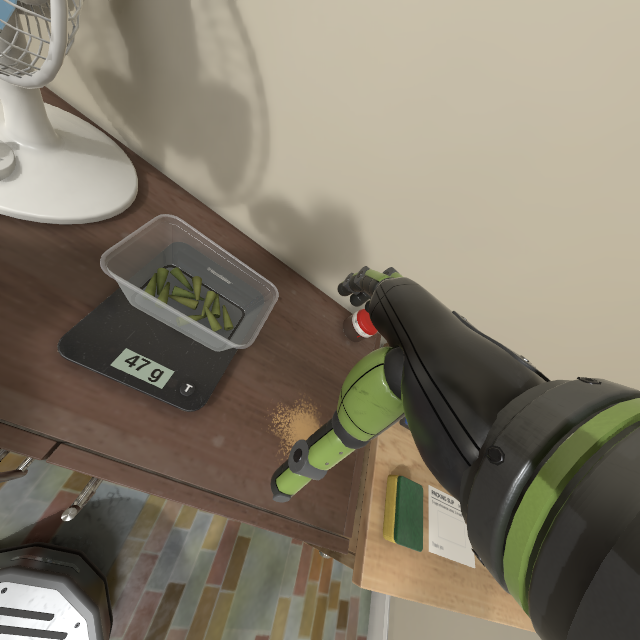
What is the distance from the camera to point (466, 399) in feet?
0.22

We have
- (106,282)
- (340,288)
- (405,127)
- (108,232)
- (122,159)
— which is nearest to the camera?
(340,288)

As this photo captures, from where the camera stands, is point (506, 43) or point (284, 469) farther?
point (506, 43)

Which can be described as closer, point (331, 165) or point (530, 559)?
point (530, 559)

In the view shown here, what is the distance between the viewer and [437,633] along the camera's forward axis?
880 millimetres

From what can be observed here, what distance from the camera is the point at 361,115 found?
300mm

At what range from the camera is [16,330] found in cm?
25.5

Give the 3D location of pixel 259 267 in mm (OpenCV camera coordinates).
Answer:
(-120, -104, 474)

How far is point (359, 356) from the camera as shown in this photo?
536mm

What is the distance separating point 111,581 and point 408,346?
118.5 centimetres

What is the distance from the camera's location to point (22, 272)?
0.905ft

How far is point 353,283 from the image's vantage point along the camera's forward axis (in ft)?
0.64

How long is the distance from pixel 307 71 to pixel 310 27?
33 mm

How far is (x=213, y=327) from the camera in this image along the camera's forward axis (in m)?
0.34

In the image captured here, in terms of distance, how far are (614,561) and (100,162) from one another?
0.55m

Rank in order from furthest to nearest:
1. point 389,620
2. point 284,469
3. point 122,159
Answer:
1. point 389,620
2. point 122,159
3. point 284,469

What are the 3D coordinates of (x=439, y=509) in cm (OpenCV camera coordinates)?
(24.6, 39.0, 49.2)

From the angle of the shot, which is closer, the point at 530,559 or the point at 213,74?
the point at 530,559

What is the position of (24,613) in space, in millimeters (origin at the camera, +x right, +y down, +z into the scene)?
(-600, 596, 486)

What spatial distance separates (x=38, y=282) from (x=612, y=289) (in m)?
0.79

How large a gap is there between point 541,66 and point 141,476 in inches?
23.43

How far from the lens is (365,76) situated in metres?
0.27

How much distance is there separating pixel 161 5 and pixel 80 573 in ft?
3.64
